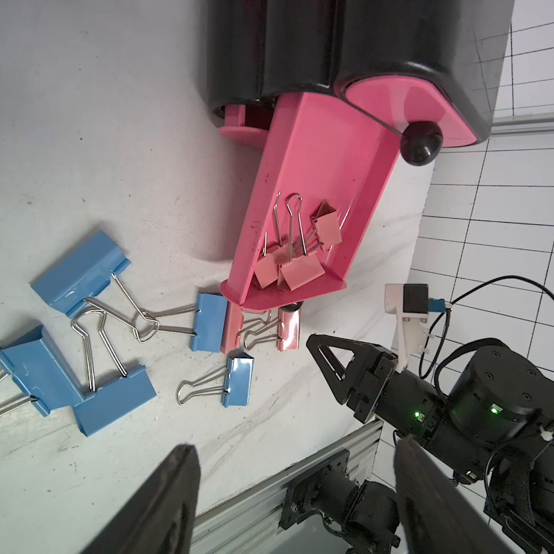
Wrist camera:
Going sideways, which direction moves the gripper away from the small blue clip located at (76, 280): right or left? right
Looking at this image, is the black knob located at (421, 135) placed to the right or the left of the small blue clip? right
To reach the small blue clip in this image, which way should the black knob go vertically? down
